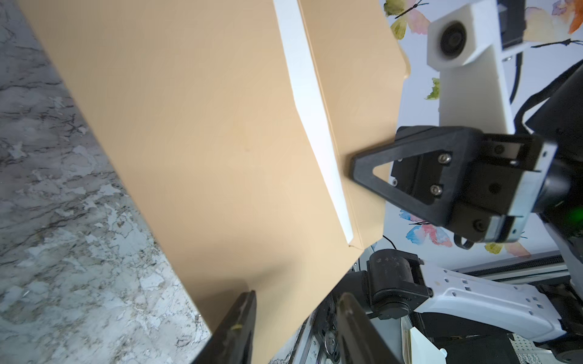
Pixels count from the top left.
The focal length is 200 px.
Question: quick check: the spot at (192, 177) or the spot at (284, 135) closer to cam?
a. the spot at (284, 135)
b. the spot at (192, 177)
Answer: b

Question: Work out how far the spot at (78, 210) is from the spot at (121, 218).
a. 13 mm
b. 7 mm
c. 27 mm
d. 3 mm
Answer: c

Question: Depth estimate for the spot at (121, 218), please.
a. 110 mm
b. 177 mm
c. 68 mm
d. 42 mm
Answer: b

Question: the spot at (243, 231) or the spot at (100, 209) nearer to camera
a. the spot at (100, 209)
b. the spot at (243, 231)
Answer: b

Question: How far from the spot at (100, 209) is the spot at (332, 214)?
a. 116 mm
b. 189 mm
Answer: b

